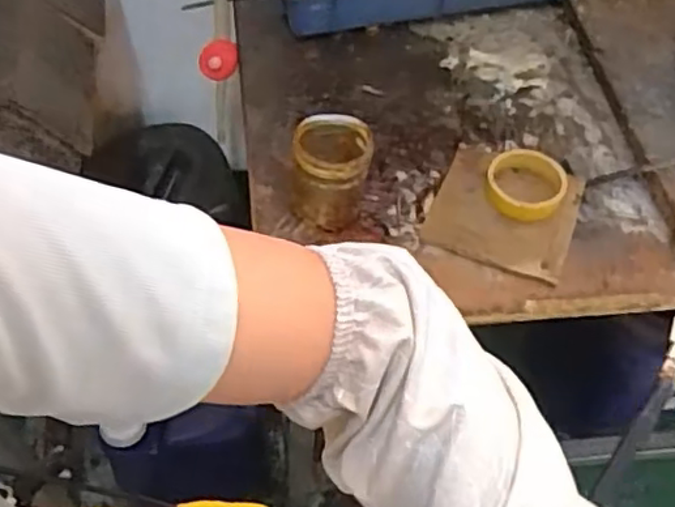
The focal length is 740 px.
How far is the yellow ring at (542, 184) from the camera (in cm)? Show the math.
Endpoints: (486, 185), (568, 185)
Physical span ≈ 9.5 cm
Span in pixels = 568 - 486 = 82 px
Distance from the camera = focal length · physical span / span in pixels = 740 · 9.5 / 82 = 85.7 cm
